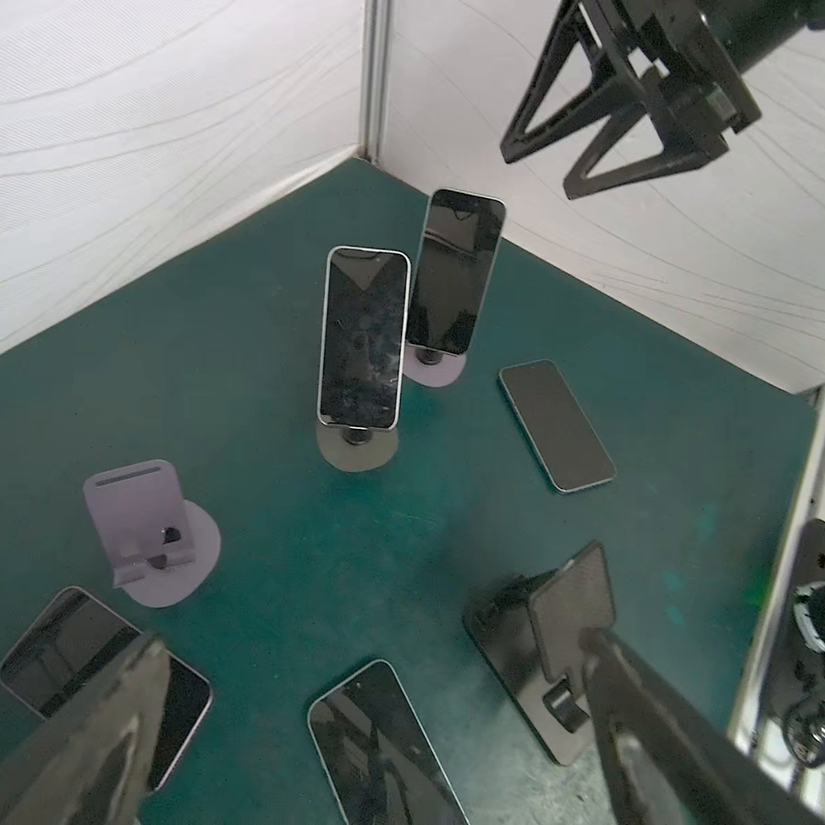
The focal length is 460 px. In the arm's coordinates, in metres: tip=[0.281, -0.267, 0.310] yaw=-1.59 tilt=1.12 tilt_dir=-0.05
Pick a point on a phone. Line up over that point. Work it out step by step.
Phone: pixel (375, 749)
Spot straight below the gripper: (347, 743)
Error right in the image ≈ 0.019 m
Error up in the image ≈ -0.004 m
Image right, in the arm's axes = (cos(yaw), sin(yaw)) = (cos(-1.59), sin(-1.59)) = (-0.019, -1.000)
Image up, in the arm's axes = (-sin(yaw), cos(yaw)) = (1.000, -0.019)
Move = error right × image right + error up × image up = 0.019 × (-0.019, -1.000) + (-0.004) × (1.000, -0.019) = (-0.004, -0.019) m
New position = tip + move = (0.281, -0.267) + (-0.004, -0.019) = (0.277, -0.286) m
Distance to move = √((-0.004)² + (-0.019)²) = 0.019 m
Lined up already (within 0.02 m)? 0.019 < 0.02, so yes
